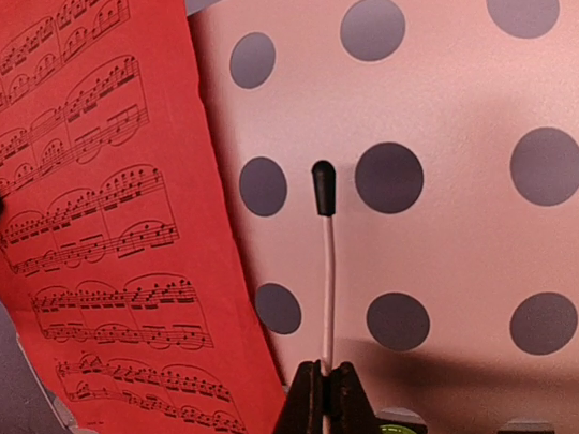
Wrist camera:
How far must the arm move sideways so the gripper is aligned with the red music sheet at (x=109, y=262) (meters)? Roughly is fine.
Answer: 0.10 m left
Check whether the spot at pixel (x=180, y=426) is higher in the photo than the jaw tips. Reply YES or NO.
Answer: NO
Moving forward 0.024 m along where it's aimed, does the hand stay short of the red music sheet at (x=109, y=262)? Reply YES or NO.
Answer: YES
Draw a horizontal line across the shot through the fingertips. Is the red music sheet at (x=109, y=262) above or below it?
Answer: above
